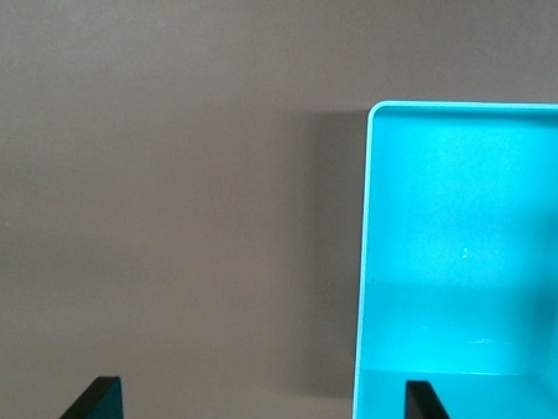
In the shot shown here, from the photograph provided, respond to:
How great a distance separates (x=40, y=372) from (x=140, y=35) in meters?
0.421

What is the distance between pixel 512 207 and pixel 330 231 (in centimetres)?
19.3

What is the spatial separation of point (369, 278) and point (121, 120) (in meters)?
0.318

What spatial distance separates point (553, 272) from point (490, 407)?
15.8cm

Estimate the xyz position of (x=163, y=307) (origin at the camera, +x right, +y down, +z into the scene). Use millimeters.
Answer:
(-134, 114, 567)

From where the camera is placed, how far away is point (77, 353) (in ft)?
1.939

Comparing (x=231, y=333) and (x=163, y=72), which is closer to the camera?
(x=163, y=72)

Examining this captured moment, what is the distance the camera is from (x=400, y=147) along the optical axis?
1.624ft

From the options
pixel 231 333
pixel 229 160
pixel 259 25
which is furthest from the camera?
pixel 231 333

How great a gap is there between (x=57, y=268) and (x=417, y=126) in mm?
435

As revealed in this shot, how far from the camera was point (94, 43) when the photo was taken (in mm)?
507

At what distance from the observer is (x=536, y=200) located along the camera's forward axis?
1.611ft

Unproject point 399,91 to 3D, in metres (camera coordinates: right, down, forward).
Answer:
(0.123, -0.120, 0.489)

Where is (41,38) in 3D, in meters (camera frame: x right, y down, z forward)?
(-0.246, -0.178, 0.511)

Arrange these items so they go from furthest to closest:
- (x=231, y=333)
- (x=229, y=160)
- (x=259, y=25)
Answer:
(x=231, y=333) → (x=229, y=160) → (x=259, y=25)

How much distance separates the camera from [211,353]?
1.886 ft

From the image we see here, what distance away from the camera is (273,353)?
1.862ft

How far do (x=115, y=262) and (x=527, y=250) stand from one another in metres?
0.457

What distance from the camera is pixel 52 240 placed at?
0.560 metres

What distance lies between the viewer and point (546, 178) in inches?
19.12

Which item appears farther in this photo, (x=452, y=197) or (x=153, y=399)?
(x=153, y=399)

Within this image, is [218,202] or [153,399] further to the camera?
[153,399]

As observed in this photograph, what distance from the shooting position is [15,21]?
0.510 m
